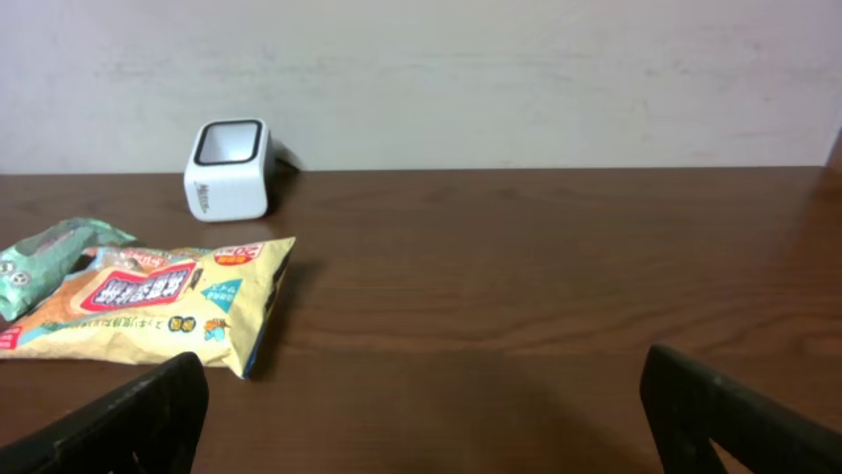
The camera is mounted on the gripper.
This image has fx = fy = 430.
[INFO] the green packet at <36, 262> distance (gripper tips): 42.2 cm.
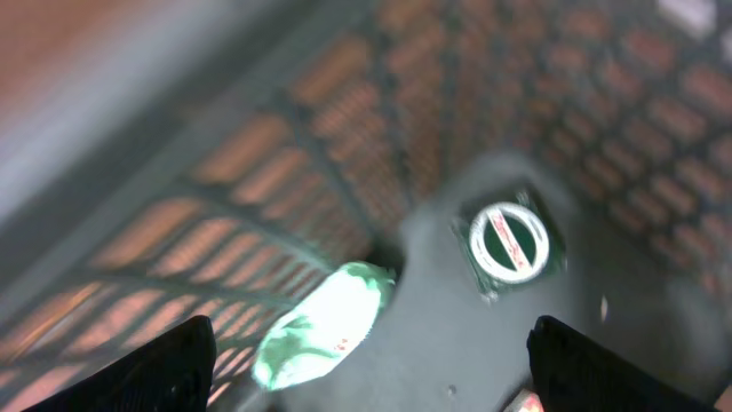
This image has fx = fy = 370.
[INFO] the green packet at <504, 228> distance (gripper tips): 20.6 cm.
